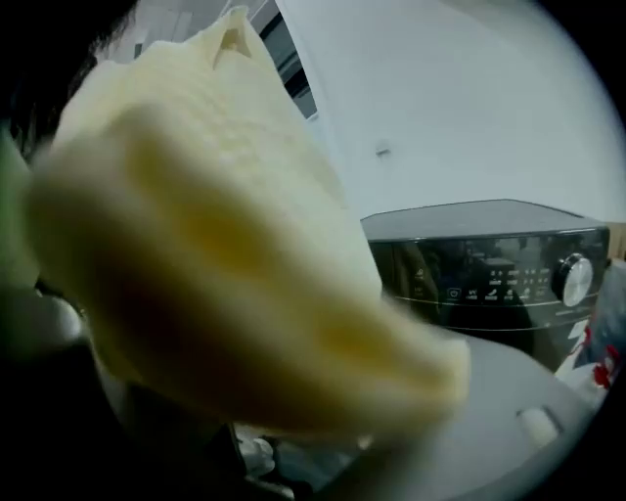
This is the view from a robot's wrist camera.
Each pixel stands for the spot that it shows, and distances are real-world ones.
Report the point-to-point distance between the spot at (431, 182) and the spot at (389, 187). Tell me briefly. -> approx 24.2cm
Report the point-to-point distance between the spot at (314, 123) and the spot at (404, 144). Tell me briefly. -> approx 107.3cm
Report the point-to-point distance between the spot at (332, 110) and the spot at (319, 127). Tell me briefly. -> approx 50.7cm
how far away is the spot at (431, 182) from the camera in this shot
Tell me briefly. -> Estimated at 62.2cm.
The spot at (404, 144) nearer to the lens than the spot at (314, 123)? Yes or no? -> yes
Please compare the spot at (389, 187) and the spot at (319, 127) and say which is nearer to the camera. Tell me briefly. -> The spot at (389, 187) is closer to the camera.
